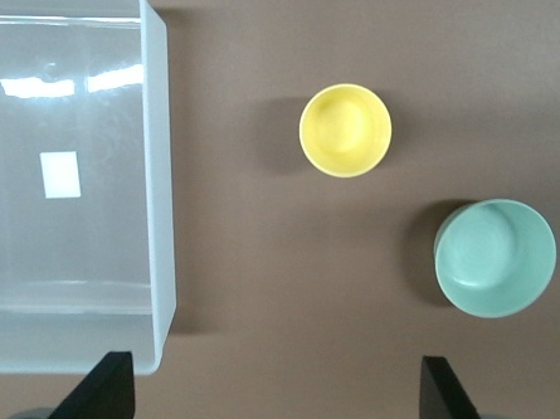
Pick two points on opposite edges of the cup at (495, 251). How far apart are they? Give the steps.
Physical size ~ 12.0 cm
Endpoints: (495, 199), (495, 317)
Apparent size = 317 - 199 = 118 px
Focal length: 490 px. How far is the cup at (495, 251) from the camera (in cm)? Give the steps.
Distance from the camera = focal length * physical size / apparent size = 490 * 12.0 / 118 = 49.8 cm
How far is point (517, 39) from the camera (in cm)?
47.7
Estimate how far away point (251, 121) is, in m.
0.484
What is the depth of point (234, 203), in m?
0.500
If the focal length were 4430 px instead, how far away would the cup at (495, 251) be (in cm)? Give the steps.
Distance from the camera = focal length * physical size / apparent size = 4430 * 12.0 / 118 = 450.5 cm
